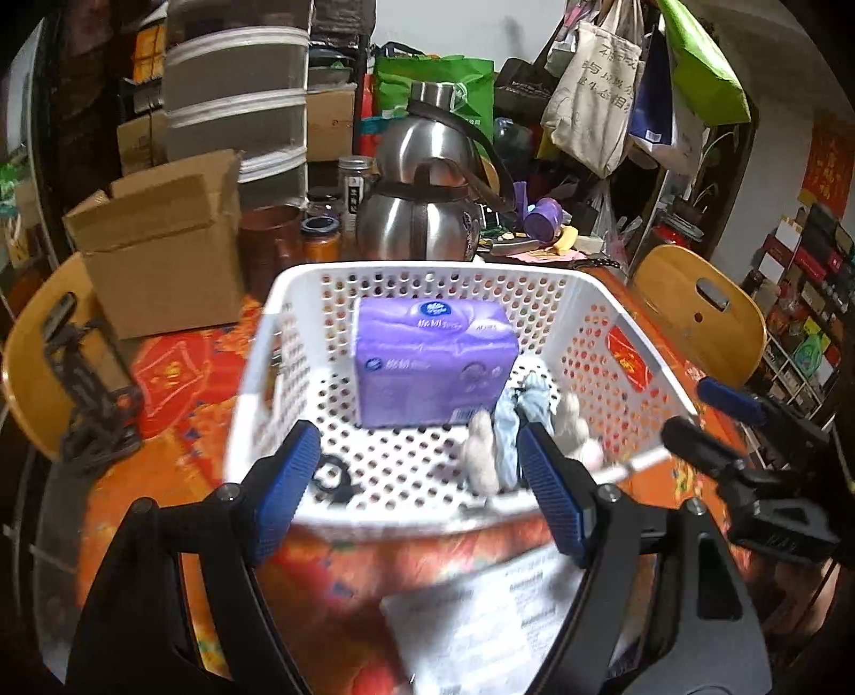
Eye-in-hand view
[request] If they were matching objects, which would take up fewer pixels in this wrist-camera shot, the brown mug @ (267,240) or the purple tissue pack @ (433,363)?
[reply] the brown mug
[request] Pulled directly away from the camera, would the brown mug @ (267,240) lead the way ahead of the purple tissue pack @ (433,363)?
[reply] yes
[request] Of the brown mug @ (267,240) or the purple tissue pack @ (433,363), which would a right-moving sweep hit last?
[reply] the purple tissue pack
